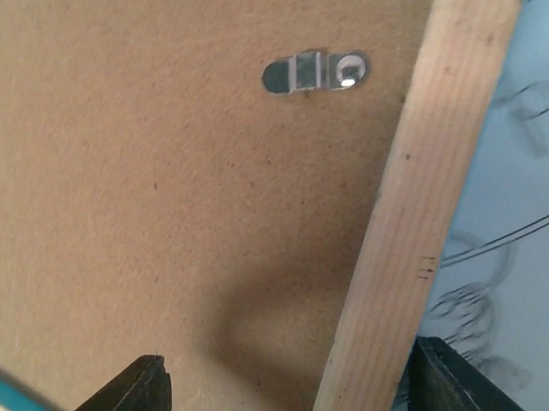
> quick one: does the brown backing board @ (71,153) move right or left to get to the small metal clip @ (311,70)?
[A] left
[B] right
B
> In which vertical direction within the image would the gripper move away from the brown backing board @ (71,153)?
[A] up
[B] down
B
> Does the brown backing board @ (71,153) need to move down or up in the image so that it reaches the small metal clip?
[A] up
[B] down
A
